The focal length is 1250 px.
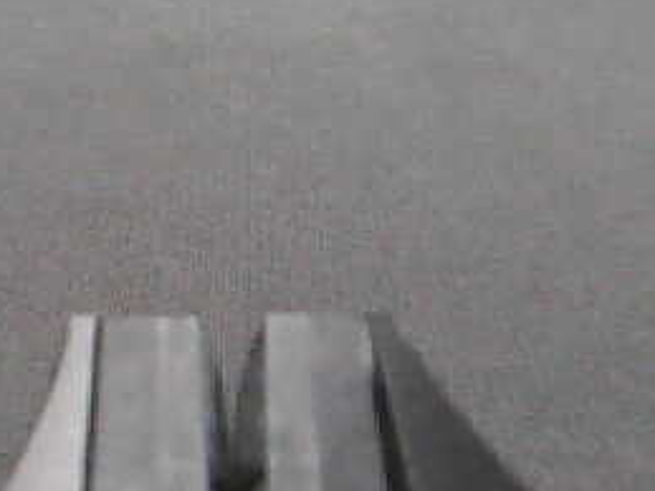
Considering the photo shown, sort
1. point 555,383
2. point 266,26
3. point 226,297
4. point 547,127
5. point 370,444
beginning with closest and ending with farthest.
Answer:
point 370,444 → point 555,383 → point 226,297 → point 547,127 → point 266,26

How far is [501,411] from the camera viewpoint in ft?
1.333

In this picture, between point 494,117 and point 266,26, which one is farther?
point 266,26

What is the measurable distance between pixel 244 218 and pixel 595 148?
17.6cm

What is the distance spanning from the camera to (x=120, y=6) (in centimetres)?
75.8

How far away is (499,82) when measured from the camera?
660mm

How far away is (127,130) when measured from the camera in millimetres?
591

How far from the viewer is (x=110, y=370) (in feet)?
0.343

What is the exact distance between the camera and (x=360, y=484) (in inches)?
3.77

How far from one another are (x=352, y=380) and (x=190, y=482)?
1.8cm

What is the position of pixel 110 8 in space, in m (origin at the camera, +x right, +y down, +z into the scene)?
(-0.134, -0.145, 0.758)

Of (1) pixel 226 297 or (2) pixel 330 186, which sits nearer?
(1) pixel 226 297

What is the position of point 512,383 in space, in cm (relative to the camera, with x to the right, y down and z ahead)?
(5.8, 4.3, 41.9)

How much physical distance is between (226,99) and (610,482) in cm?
31.6

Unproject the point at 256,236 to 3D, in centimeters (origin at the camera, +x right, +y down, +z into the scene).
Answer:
(-2.8, -0.3, 50.2)

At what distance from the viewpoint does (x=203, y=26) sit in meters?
0.728

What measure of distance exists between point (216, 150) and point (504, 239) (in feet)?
0.473

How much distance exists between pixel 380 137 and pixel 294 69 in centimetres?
9.9

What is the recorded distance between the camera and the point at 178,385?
103 mm

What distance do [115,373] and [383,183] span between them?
0.449m

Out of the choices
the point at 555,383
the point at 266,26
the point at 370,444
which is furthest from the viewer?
the point at 266,26

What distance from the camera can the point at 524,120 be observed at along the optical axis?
24.26 inches
